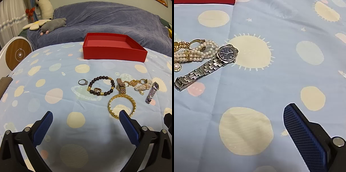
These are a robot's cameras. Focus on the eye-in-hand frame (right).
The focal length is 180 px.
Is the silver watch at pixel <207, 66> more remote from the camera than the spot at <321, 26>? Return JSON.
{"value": false}
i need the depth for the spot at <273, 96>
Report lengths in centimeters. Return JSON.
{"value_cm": 19.8}
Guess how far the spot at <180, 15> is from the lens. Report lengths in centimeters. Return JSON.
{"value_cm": 24.3}
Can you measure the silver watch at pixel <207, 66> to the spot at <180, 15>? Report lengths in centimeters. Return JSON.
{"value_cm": 11.8}
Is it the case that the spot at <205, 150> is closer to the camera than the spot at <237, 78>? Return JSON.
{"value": true}
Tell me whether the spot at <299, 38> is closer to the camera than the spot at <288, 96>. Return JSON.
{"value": false}
